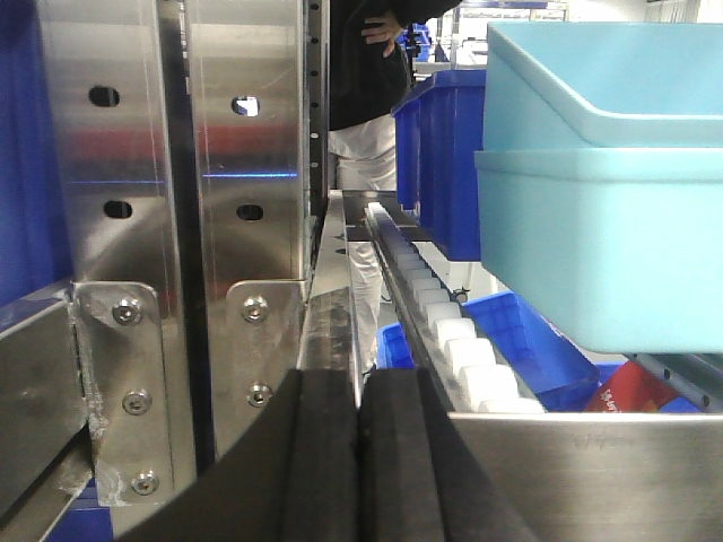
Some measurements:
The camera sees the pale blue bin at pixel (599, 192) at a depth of 262 mm.
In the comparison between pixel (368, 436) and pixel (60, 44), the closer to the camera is pixel (368, 436).
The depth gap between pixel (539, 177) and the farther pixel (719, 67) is 148 mm.
